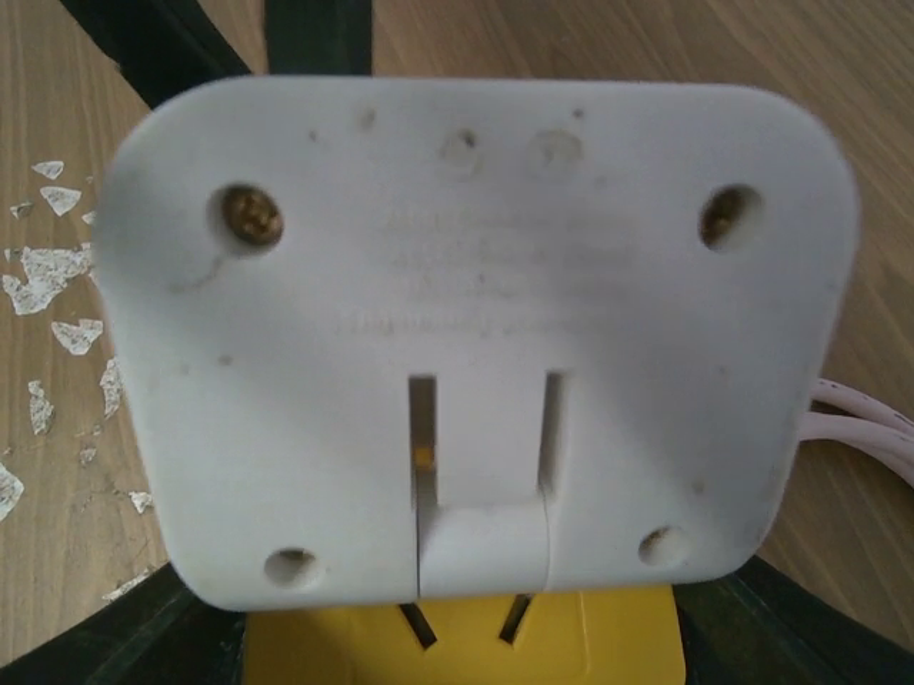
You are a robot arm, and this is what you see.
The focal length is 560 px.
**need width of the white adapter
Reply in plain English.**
I'd estimate 7.1 cm.

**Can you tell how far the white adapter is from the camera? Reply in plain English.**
About 5.3 cm.

